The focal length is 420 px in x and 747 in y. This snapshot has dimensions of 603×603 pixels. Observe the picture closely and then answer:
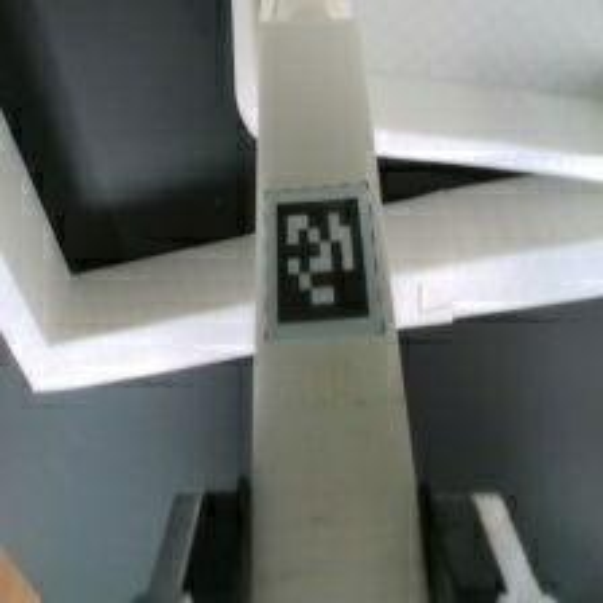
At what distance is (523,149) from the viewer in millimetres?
169

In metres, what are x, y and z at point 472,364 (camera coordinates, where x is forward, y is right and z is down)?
(0.263, 0.103, 0.024)

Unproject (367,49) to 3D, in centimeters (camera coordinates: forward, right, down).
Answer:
(18.1, 2.6, -5.9)

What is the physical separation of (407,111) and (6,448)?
1.024 feet

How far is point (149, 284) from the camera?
0.226 m

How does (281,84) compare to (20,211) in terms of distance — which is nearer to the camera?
(281,84)

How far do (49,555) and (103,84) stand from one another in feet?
0.952

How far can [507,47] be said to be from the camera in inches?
7.06

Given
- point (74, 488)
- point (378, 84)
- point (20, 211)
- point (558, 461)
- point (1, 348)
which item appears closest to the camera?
point (378, 84)

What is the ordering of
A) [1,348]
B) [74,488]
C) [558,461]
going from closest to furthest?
1. [1,348]
2. [558,461]
3. [74,488]

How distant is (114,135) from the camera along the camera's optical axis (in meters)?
0.205

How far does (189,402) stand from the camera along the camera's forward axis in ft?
0.937

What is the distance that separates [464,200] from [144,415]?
21.9cm

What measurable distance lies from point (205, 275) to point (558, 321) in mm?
200

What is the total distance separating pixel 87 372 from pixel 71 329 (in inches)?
0.61

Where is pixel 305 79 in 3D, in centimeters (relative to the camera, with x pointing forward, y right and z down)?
(10.8, 0.0, -3.1)

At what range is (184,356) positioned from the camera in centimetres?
22.2

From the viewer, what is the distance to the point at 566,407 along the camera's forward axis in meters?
0.278

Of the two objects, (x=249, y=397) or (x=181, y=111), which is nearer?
(x=181, y=111)

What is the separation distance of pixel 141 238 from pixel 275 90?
146mm

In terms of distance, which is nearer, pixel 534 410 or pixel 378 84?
pixel 378 84

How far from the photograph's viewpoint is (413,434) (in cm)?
29.2

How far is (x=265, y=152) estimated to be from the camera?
0.101 meters
